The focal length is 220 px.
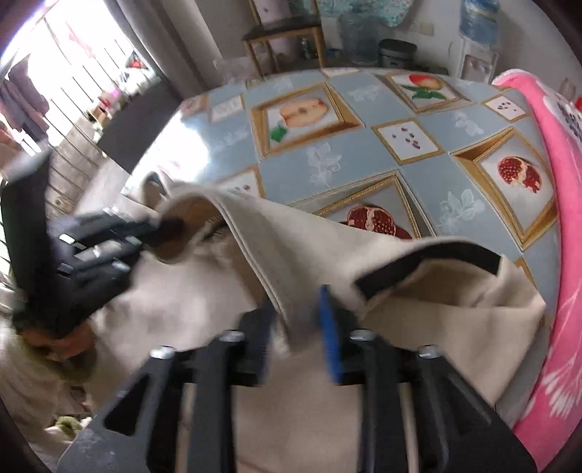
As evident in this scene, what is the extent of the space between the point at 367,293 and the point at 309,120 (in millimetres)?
230

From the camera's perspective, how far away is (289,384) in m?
0.137

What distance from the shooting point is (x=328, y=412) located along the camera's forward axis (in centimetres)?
12.0

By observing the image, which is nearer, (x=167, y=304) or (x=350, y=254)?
(x=350, y=254)

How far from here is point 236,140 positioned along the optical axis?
27.8cm

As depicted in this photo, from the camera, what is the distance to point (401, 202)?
190 mm

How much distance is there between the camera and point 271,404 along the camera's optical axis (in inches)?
5.18

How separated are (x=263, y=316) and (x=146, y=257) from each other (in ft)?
0.638

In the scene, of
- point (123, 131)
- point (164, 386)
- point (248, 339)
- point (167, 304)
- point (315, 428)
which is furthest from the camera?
point (123, 131)

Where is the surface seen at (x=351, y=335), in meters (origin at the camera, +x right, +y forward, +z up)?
(0.021, 0.079, -0.037)

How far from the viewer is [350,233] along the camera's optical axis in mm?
155

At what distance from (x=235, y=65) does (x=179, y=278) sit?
1.410 meters

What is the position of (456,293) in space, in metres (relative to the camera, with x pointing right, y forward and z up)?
(0.112, 0.124, -0.038)

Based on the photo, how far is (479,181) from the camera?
169 millimetres

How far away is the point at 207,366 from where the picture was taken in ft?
0.202

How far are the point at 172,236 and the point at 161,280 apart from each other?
0.073 meters

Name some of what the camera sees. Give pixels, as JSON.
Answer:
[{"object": "garment", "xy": [309, 237]}]
